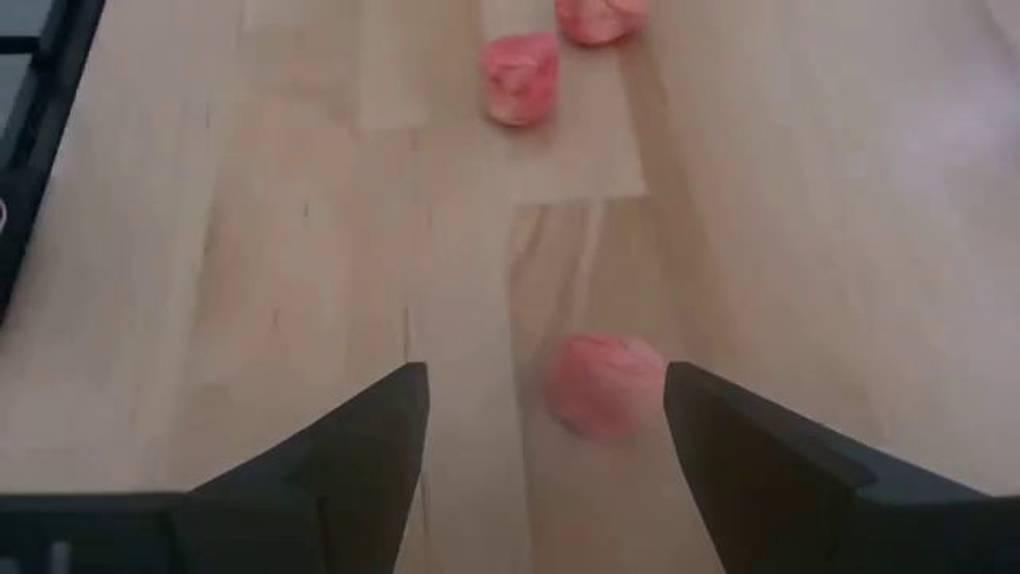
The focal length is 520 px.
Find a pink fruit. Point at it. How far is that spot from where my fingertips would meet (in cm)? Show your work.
Where the fingertips would meet: pixel (555, 376), depth ~ 10.9 cm
Pink fruit: pixel (518, 62), depth ~ 15.5 cm
Forward = object depth - fingertip depth = 15.5 - 10.9 = 4.6 cm
Right of the fingertips ~ -0.7 cm
Down from the fingertips ~ -8.6 cm
Total distance = sqrt(forward**2 + right**2 + down**2) = sqrt(4.6**2 + (-0.7)**2 + (-8.6)**2) = 9.8 cm
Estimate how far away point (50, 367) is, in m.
0.144
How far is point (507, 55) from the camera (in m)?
0.157
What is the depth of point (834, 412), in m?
0.132
